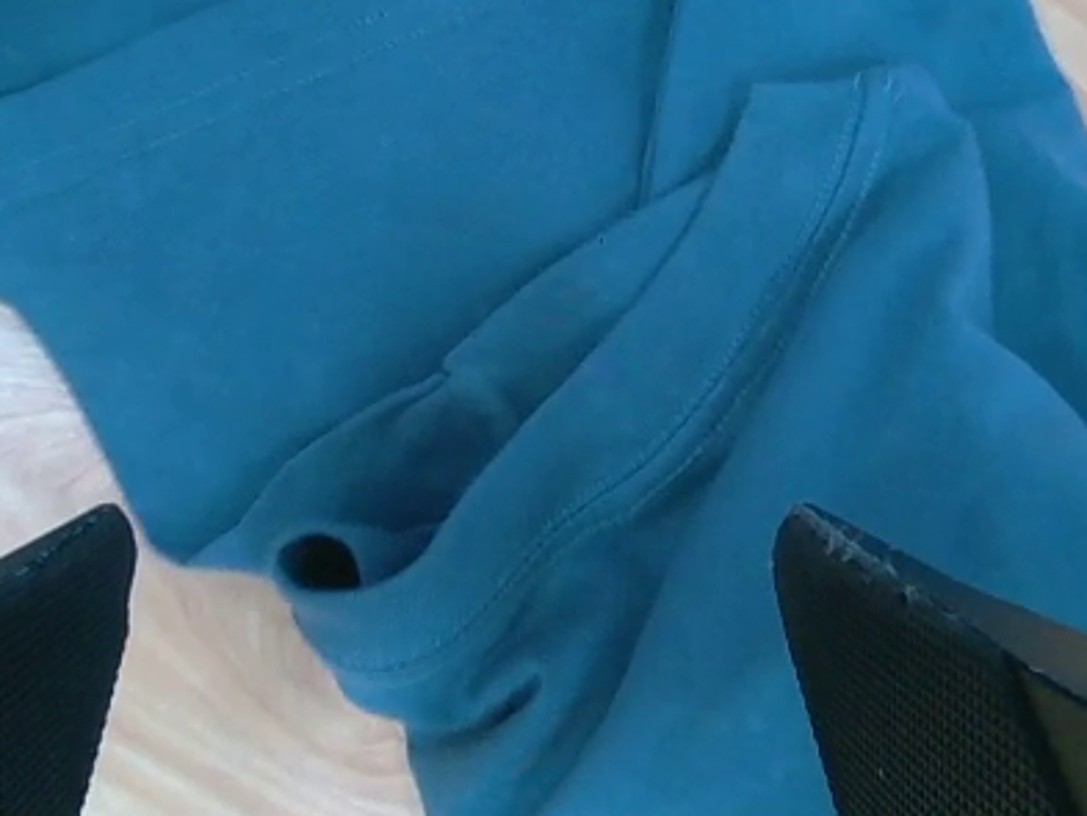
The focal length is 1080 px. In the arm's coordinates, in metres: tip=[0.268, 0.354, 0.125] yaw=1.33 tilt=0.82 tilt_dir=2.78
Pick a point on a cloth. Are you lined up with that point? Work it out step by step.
Cloth: pixel (515, 167)
Spot straight below the gripper: (412, 472)
Error right in the picture ≈ 0.022 m
Error up in the picture ≈ 0.065 m
Picture right, in the arm's axes = (cos(yaw), sin(yaw)) = (cos(1.33), sin(1.33)) = (0.238, 0.971)
Picture up, in the arm's axes = (-sin(yaw), cos(yaw)) = (-0.971, 0.238)
Move = error right * picture right + error up * picture up = 0.022 * (0.238, 0.971) + 0.065 * (-0.971, 0.238) = (-0.058, 0.037) m
Target = tip + move = (0.268, 0.354) + (-0.058, 0.037) = (0.210, 0.391) m
Distance to move = sqrt((-0.058)^2 + 0.037^2) = 0.069 m
Lined up (within 0.02 m)? 0.069 >= 0.02, so no
